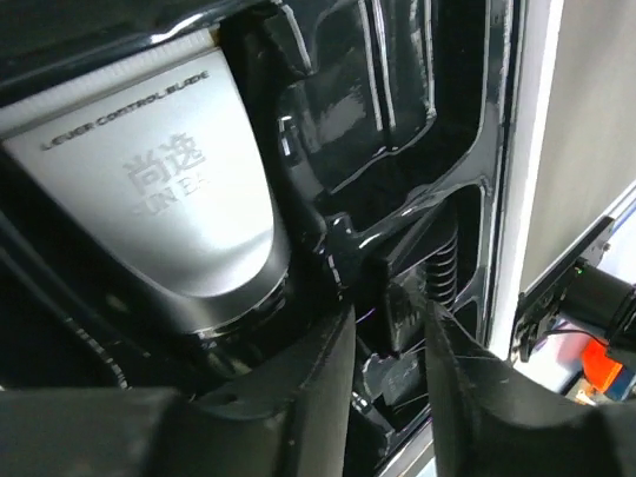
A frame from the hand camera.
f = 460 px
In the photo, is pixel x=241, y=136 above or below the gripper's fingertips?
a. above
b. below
a.

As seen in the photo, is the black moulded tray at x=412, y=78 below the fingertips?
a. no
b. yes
a.

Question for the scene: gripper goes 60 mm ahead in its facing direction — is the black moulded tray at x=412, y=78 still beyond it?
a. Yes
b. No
b.

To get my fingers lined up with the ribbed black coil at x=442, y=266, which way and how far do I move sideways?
19 mm to the right

